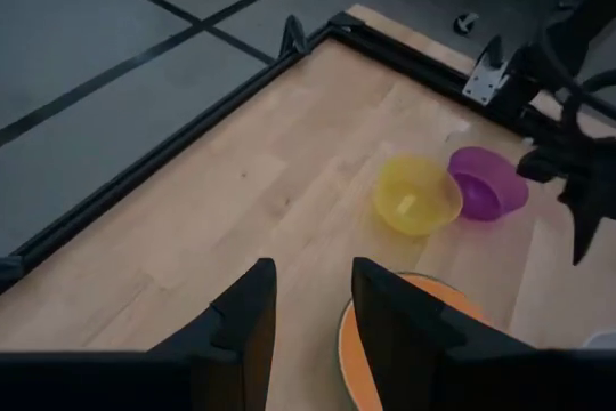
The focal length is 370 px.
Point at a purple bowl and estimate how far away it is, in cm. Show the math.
Location: (493, 187)
Endpoints: (478, 148), (499, 216)
Size in pixels = sqrt((499 - 478)^2 + (216 - 148)^2) = 71 px
Real size ≈ 10.9 cm
Distance from the camera = focal length * real size / size in pixels = 370 * 10.9 / 71 = 56.8 cm
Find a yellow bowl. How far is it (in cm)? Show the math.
Location: (416, 195)
Endpoints: (379, 177), (456, 216)
Size in pixels = sqrt((456 - 379)^2 + (216 - 177)^2) = 86 px
Real size ≈ 11.8 cm
Distance from the camera = focal length * real size / size in pixels = 370 * 11.8 / 86 = 50.8 cm
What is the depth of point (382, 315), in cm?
8.3
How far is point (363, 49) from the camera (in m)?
0.726
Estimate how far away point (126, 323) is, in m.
0.368
